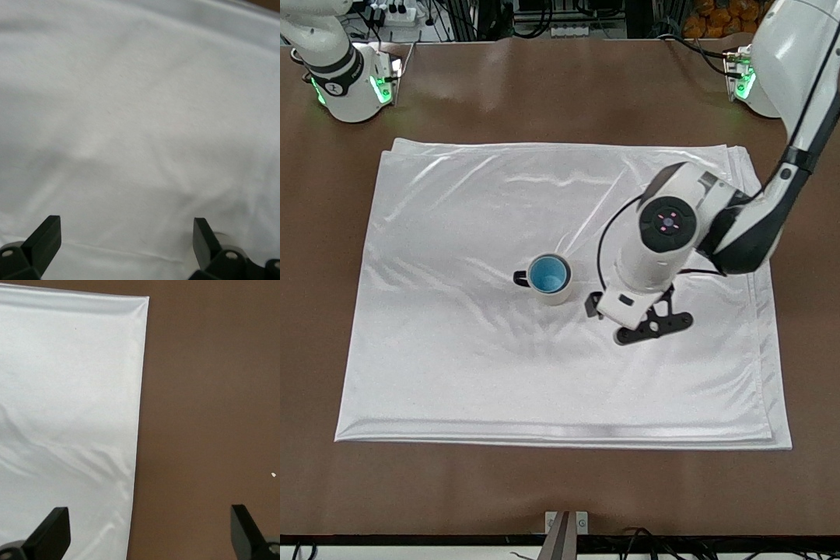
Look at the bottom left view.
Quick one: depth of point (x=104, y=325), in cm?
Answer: 58 centimeters
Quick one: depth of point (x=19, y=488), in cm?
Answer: 63 centimeters
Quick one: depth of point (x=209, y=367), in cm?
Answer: 57 centimeters
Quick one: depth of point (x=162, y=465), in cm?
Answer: 60 centimeters
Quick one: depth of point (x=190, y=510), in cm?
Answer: 60 centimeters
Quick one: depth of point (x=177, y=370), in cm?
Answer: 58 centimeters
